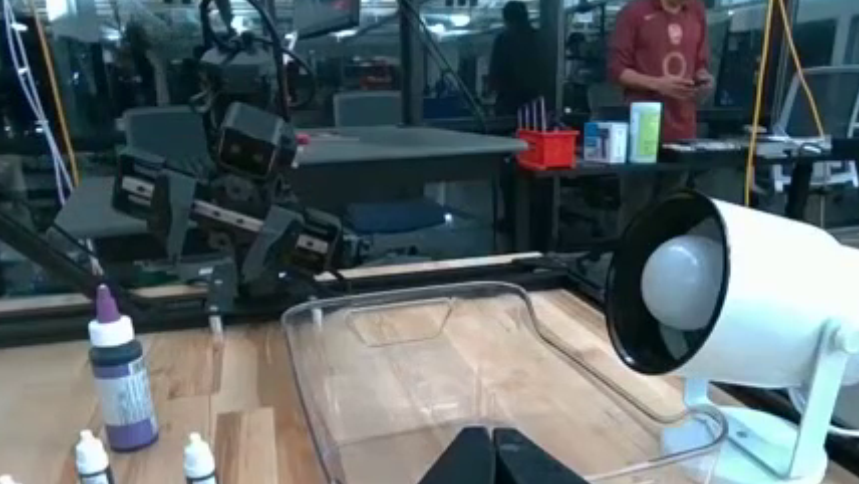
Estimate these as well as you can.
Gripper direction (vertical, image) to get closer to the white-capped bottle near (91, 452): down.
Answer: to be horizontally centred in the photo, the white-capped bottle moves right.
